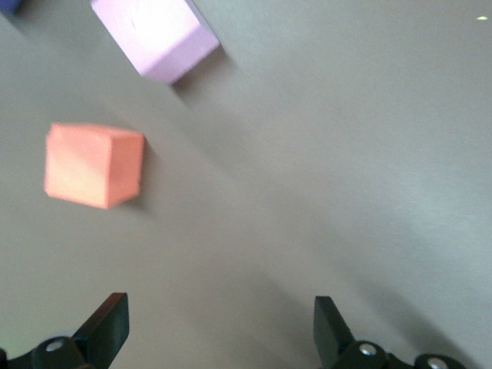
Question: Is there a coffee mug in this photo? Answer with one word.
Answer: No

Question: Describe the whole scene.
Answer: A camera looks down on a smooth gray surface with an orange block on the left and a light purple block near the top. Part of a dark blue object shows in the top left corner. Two black gripper fingers reach in from the bottom, and the right side of the surface is mostly empty.

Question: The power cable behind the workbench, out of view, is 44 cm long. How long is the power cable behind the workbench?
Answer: The power cable behind the workbench is 44 cm long.

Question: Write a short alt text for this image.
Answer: Colored blocks on a plain gray surface, seen from above with two black gripper fingers at the bottom edge.

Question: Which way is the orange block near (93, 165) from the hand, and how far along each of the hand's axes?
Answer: Getting the fingertips onto the orange block near (93, 165) requires moving 11.5 centimeters left, 7.6 centimeters up and 10.8 centimeters forward.

